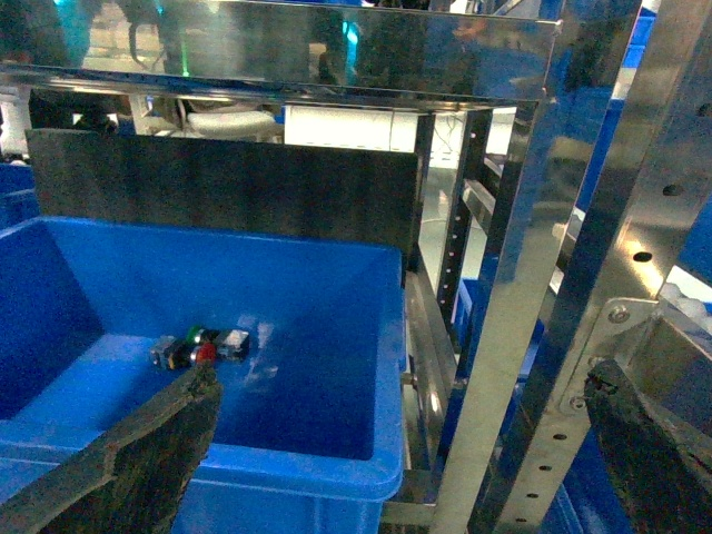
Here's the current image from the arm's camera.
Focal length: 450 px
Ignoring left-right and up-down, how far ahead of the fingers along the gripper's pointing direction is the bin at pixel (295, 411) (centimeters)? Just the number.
28.9
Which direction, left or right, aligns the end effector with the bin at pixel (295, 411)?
left
